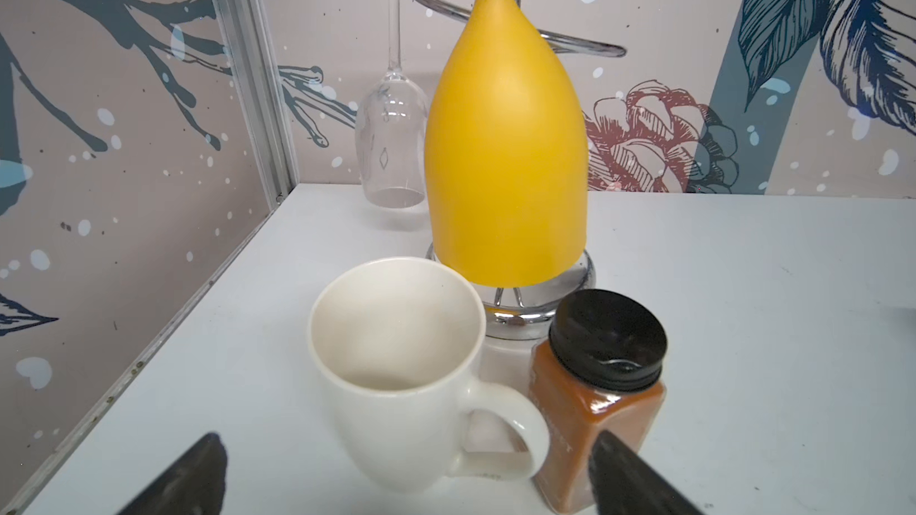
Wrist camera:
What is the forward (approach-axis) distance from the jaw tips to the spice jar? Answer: 4.4 cm
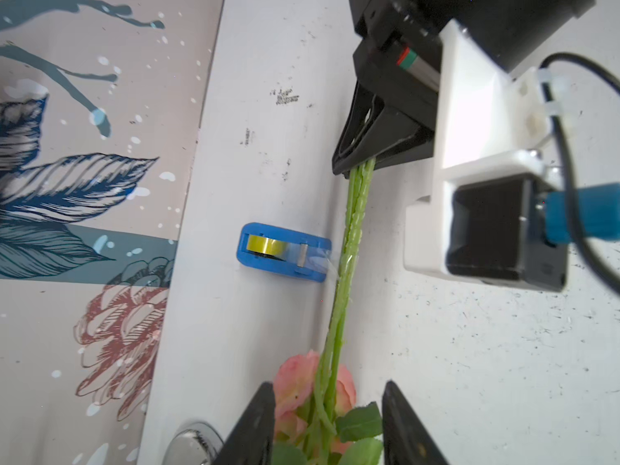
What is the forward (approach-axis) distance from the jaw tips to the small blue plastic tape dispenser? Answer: 23.5 cm
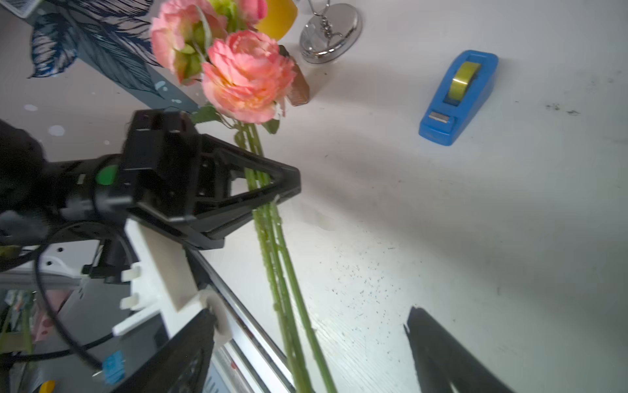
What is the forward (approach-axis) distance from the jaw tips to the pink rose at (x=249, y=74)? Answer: 11.7 cm
